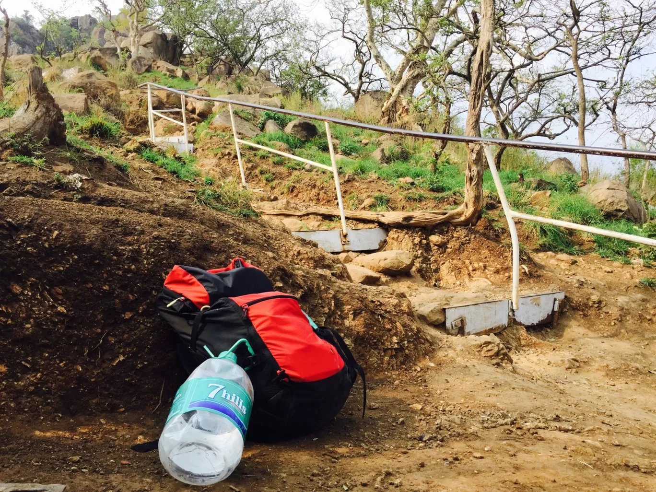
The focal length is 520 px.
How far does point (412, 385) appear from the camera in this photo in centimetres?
295

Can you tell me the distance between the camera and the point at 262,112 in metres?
12.2

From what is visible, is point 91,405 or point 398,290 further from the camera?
point 398,290

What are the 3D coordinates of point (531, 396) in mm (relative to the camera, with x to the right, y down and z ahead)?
(1093, 807, 2814)

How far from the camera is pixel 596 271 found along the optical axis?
18.9 ft

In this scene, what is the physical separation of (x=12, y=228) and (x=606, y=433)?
283 centimetres

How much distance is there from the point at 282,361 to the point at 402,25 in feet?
44.5

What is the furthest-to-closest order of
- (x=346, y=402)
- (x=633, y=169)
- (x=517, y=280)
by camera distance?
(x=633, y=169) → (x=517, y=280) → (x=346, y=402)

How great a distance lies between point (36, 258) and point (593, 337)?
436cm

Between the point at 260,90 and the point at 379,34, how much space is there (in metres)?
4.87

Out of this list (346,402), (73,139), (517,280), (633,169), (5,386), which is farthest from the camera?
(633,169)

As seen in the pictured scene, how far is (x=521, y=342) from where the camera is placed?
4.37 meters

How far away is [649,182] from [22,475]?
15.9 m

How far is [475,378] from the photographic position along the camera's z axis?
3.00m

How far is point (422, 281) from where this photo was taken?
5.12 metres

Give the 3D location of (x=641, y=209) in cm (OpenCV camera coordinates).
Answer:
(498, -57, 832)

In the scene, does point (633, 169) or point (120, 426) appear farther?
point (633, 169)

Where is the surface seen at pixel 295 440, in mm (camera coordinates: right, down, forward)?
(-132, 786, 2113)

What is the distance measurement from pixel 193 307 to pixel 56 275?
2.02 feet

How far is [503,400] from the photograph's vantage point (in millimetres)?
2689

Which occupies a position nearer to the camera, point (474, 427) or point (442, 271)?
point (474, 427)

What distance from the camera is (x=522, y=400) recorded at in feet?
8.90

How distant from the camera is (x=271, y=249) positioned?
12.8ft
